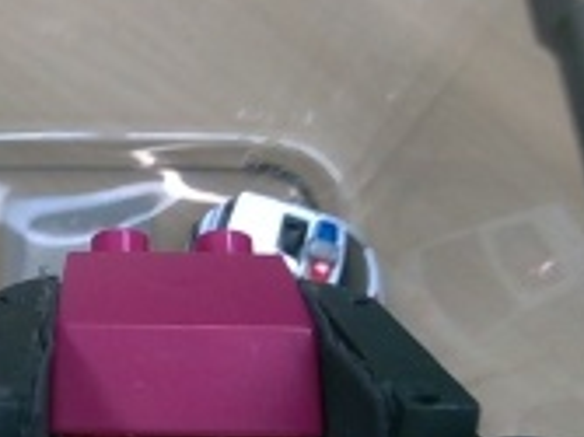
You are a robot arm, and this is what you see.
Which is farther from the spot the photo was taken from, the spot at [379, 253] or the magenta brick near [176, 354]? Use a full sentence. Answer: Measured from the camera, the farther of the spot at [379, 253] and the magenta brick near [176, 354] is the spot at [379, 253].
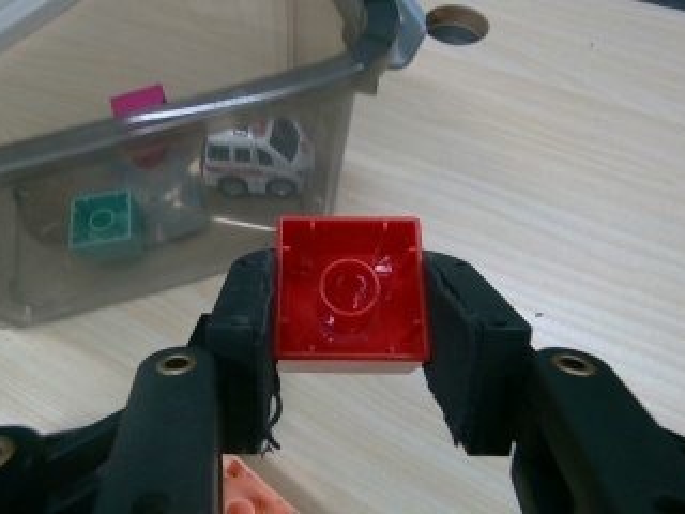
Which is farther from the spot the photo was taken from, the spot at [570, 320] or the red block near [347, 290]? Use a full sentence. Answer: Measured from the camera, the farther of the spot at [570, 320] and the red block near [347, 290] is the spot at [570, 320].
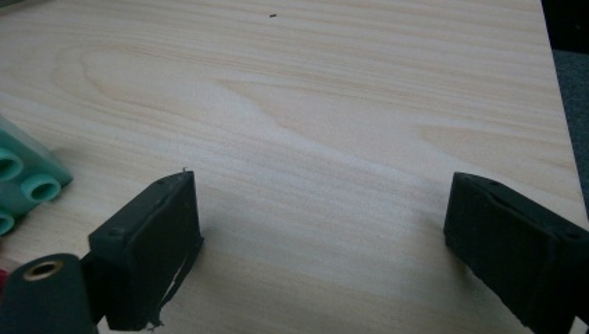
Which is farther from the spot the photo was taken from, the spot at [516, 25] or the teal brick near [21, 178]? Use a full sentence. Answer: Measured from the camera, the farther of the spot at [516, 25] and the teal brick near [21, 178] is the spot at [516, 25].
